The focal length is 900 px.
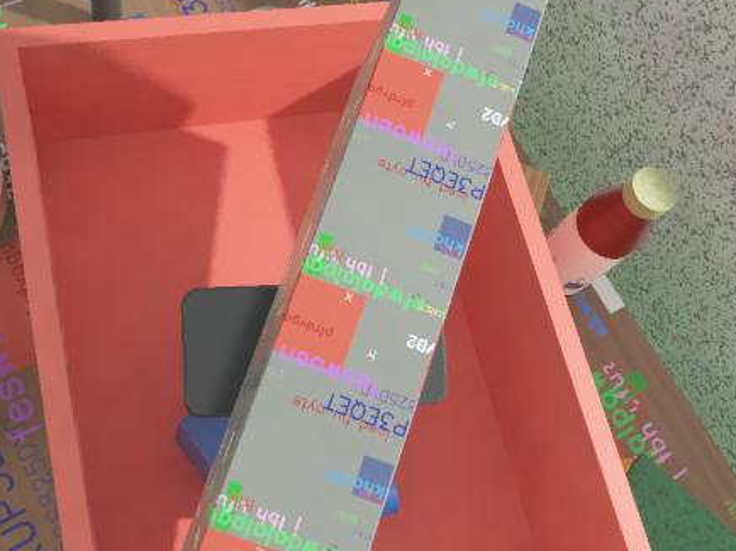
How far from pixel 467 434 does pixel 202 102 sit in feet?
0.962

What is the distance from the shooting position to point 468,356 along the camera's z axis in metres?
0.644

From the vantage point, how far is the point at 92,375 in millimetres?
575

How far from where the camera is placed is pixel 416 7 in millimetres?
359

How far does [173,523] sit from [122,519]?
0.100 feet

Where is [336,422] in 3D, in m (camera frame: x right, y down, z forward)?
(-0.011, 0.053, 0.328)

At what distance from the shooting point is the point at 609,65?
825mm

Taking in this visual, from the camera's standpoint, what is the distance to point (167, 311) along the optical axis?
0.602 m

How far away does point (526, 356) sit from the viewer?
1.888ft

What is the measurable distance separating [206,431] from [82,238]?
172 millimetres

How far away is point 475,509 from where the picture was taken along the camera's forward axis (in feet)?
1.993

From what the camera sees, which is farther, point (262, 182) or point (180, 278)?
point (262, 182)

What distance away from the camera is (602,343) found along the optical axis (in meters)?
0.678

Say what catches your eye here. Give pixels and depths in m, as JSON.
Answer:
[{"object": "sponge", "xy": [684, 543], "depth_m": 0.607}, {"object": "box", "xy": [363, 299], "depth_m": 0.337}, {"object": "bottle", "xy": [609, 228], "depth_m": 0.577}]

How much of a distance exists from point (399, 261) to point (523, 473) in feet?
1.026

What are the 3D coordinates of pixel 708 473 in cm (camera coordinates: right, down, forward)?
(24.6, 14.3, 66.3)
